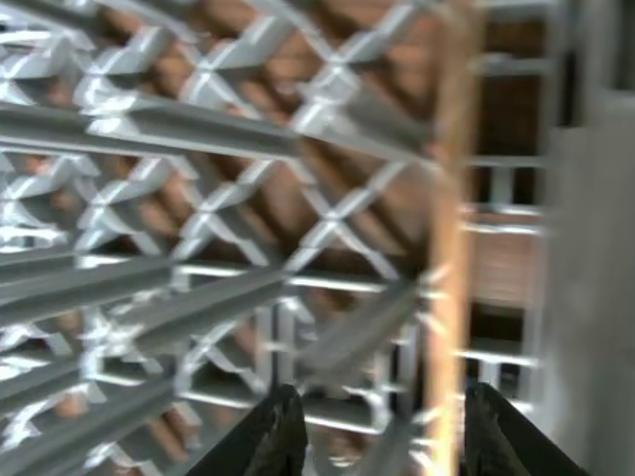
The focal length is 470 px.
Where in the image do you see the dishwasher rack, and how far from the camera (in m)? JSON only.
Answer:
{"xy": [129, 199], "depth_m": 0.217}

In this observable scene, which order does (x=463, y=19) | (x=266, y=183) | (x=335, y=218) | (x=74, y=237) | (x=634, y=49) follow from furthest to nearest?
(x=74, y=237) → (x=266, y=183) → (x=335, y=218) → (x=463, y=19) → (x=634, y=49)

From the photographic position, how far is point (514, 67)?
14.5cm

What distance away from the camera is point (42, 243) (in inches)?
9.40

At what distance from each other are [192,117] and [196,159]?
7.9 cm

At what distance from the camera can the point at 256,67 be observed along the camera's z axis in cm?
19.0

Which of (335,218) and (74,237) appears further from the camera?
(74,237)

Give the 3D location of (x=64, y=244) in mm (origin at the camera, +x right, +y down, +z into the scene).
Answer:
(-114, 3, 229)

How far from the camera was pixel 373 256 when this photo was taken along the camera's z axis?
0.562 feet

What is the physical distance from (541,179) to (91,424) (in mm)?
179

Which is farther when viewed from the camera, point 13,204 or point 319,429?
point 13,204

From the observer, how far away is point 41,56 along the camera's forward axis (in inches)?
8.93

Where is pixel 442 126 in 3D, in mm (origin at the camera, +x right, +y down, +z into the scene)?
(41, -36, 149)

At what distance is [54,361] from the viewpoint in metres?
0.231

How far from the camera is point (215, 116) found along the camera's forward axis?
136 millimetres

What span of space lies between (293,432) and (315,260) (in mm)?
95

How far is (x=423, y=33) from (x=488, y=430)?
0.136m

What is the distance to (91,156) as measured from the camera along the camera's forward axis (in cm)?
22.5
